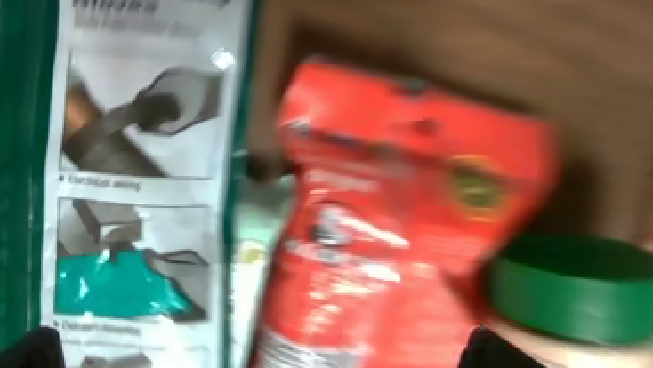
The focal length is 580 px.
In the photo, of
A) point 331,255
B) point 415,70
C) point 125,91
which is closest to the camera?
point 125,91

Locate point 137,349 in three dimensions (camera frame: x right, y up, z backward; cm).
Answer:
(-6.3, -5.5, -18.7)

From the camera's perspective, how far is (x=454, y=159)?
23.2cm

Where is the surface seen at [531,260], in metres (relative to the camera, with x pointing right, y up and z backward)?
(0.077, -0.029, -0.232)

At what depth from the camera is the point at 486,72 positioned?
25.5 centimetres

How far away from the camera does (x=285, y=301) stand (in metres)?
0.217

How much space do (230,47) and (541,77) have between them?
0.148 meters

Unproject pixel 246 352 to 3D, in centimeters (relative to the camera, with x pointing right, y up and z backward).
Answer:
(-3.0, -6.3, -21.5)

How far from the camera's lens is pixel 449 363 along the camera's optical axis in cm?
23.9

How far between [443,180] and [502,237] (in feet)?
0.120

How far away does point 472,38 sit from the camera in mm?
250

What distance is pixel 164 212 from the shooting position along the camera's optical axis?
0.183 metres

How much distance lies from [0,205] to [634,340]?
223 mm

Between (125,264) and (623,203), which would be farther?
(623,203)

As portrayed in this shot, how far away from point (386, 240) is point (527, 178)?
0.069 meters

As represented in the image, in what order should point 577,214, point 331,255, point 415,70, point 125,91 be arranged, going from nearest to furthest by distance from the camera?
point 125,91 < point 331,255 < point 415,70 < point 577,214

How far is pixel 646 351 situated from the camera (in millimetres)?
221

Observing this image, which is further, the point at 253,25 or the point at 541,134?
the point at 541,134

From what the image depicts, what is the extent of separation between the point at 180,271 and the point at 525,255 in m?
0.135

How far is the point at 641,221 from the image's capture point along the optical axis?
29.3 cm

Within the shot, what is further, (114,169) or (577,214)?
(577,214)

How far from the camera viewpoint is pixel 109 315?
184mm

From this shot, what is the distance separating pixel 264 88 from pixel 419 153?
6.5cm
